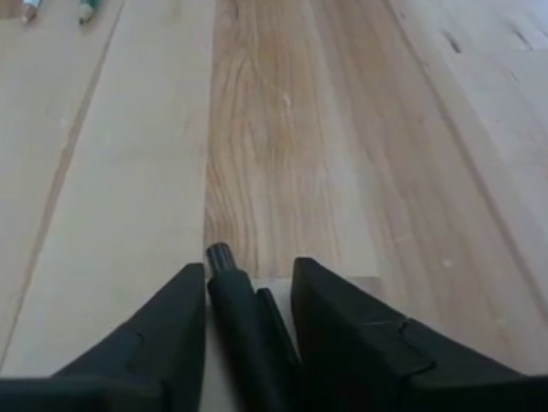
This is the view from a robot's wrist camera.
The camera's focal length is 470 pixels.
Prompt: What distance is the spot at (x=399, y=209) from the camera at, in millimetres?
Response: Estimated at 121 mm.

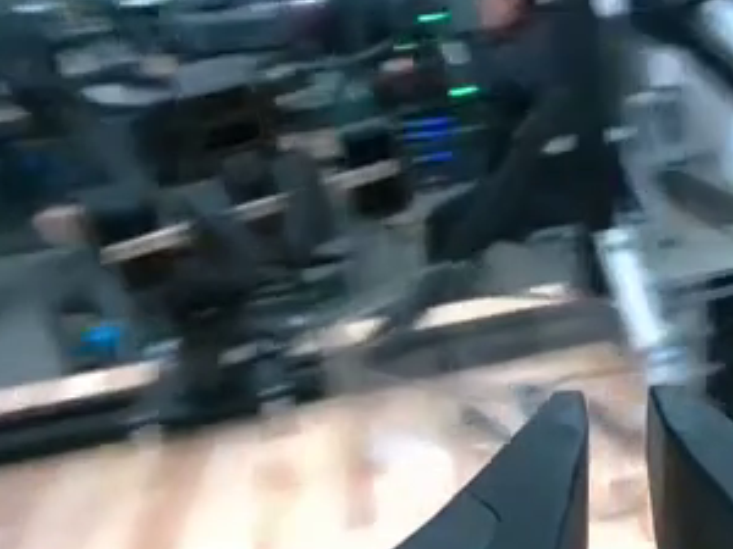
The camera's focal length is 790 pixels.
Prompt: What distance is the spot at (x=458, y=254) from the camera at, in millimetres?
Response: Estimated at 685 mm.

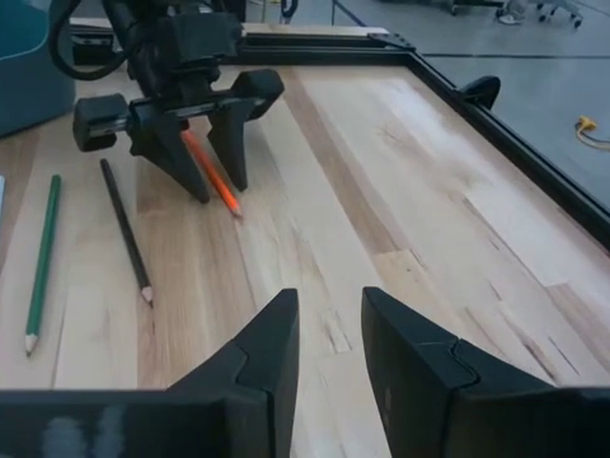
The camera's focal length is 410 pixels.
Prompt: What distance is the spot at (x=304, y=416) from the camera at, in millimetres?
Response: Estimated at 233 mm.

